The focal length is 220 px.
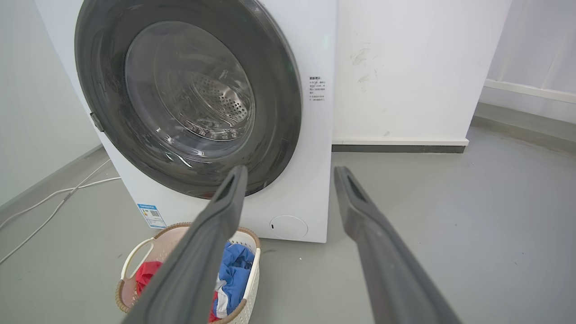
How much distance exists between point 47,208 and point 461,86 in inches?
73.41

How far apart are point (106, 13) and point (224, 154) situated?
1.129 feet

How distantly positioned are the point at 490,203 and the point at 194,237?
3.490 ft

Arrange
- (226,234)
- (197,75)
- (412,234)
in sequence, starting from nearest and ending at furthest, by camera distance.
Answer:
(226,234), (197,75), (412,234)

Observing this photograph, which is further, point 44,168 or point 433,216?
point 44,168

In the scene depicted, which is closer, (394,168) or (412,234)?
(412,234)

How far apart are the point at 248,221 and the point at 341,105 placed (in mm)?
665

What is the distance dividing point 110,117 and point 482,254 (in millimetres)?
1061

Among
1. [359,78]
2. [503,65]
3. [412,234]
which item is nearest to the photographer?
[412,234]

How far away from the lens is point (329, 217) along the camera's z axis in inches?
31.48

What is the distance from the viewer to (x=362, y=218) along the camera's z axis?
78 millimetres

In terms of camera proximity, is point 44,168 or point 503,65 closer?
point 44,168

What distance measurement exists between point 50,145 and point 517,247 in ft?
6.214

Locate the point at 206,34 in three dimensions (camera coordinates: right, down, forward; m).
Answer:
(-0.142, -0.228, 0.400)

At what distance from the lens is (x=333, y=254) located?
671mm

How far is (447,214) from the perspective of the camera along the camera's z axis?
765 mm

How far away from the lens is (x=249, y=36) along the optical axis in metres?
0.356

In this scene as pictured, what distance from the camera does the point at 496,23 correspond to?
0.772 m

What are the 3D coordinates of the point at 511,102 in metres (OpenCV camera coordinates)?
(1.350, -0.344, 1.269)

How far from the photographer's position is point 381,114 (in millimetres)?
1014

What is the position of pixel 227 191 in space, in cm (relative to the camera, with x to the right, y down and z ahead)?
(-2.5, 1.3, 9.6)

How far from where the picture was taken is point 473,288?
0.556 m

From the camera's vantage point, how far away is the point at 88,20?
0.390m
